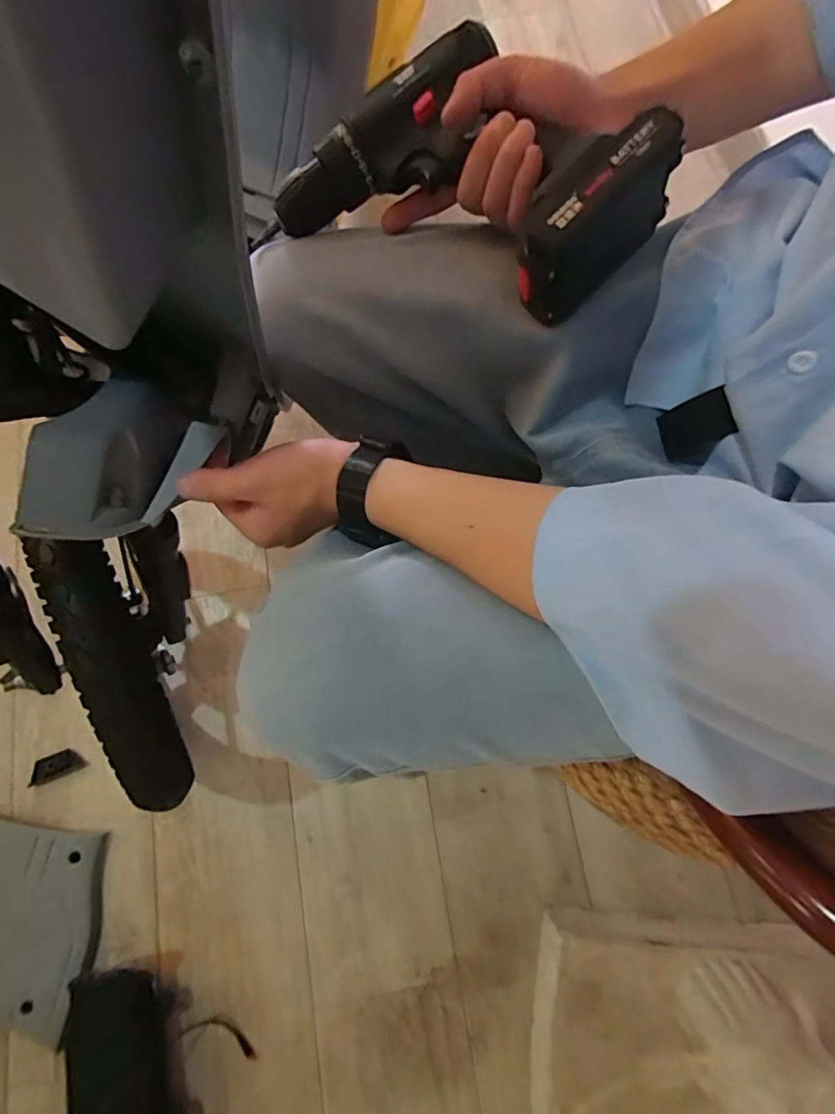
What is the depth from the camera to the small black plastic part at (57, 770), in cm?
74.2
